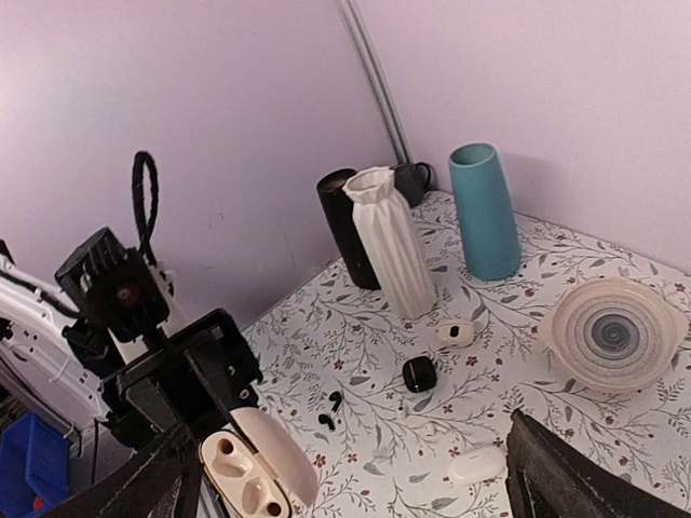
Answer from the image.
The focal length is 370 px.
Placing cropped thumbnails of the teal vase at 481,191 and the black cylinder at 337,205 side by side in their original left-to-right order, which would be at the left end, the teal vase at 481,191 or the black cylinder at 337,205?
the black cylinder
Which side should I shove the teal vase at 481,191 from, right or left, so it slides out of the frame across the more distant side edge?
right
